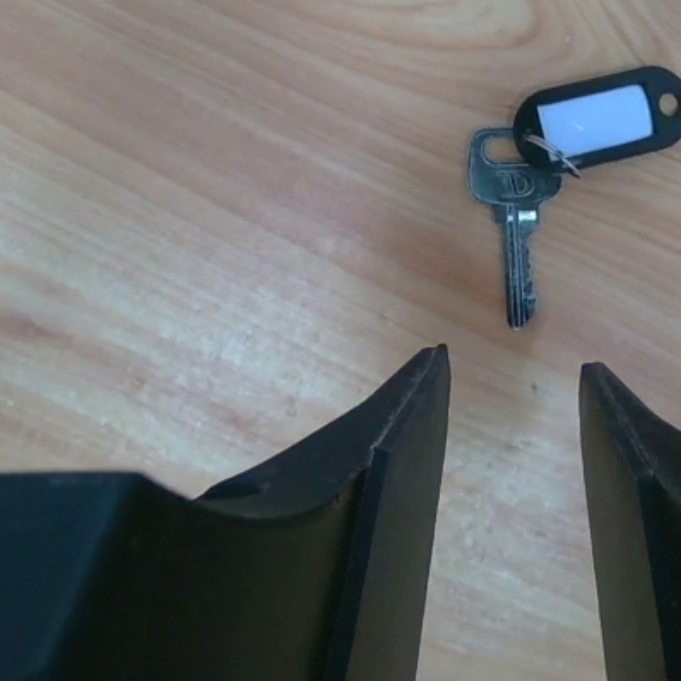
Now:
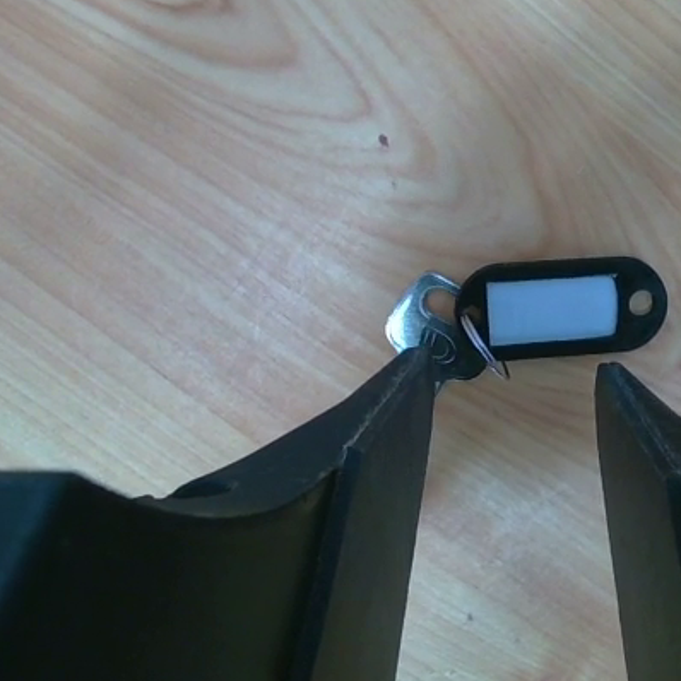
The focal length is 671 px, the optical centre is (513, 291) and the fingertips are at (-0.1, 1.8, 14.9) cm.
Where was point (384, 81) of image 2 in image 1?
out of view
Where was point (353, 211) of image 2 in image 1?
[363, 21]
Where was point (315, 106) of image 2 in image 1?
out of view
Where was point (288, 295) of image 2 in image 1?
[319, 108]
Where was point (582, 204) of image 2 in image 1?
out of view
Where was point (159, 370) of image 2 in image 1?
[216, 200]
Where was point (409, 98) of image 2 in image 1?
out of view
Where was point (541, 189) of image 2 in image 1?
out of view
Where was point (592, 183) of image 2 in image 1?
out of view
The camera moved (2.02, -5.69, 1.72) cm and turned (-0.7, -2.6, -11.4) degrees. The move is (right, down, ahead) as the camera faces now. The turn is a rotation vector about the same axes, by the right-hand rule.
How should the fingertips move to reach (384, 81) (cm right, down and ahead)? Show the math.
In image 1: out of view, so can't triangulate
Depth ≈ 14.5 cm
Right of the camera = (x − centre x) × depth / focal length = (384 − 513) × 14.5 / 671 = -2.8 cm
Down from the camera = (y − centre y) × depth / focal length = (81 − 291) × 14.5 / 671 = -4.5 cm
Offset = (right, down, depth) − fingertips = (-2.8, -4.5, 14.5) − (-0.1, 1.8, 14.9) = (-2.7, -6.3, -0.4) cm
Would the fingertips close on that exact spot? no
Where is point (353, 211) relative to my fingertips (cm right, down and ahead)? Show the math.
In image 1: (363, 21)
Lens distortion: small
With the camera's turn undone = (363, 21) rotated by (0.7, 2.6, 11.4) degrees = (451, -8)
Shift in y = -8 − 211 = -219 px
Pixels from centre = -8 − 291 = -299 px
Depth = (focal length × move down − pixels from centre × move ahead) / shift = (671 × (-5.69) − (-299) × 1.72) / (-219) = (-3817.99 − (-514.28)) / (-219) = -3303.71 / (-219) = 15.1 cm
Right of the camera = (x − centre x) × depth / focal length = (353 − 513) × 15.1 / 671 = -3.6 cm
Down from the camera = (y − centre y) × depth / focal length = (211 − 291) × 15.1 / 671 = -1.8 cm
Offset = (right, down, depth) − fingertips = (-3.6, -1.8, 15.1) − (-0.1, 1.8, 14.9) = (-3.5, -3.6, 0.2) cm
Would the fingertips close on that exact spot? no
